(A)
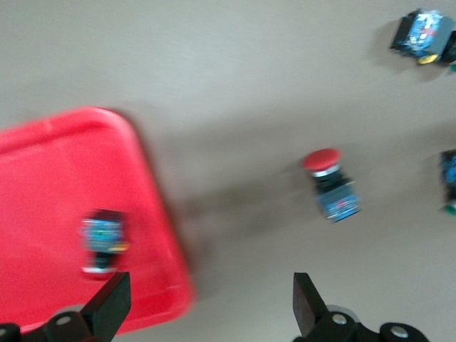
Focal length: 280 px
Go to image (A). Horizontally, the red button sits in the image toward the right.
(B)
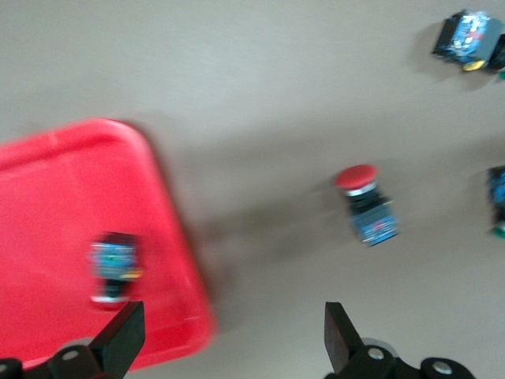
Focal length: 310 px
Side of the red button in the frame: right.
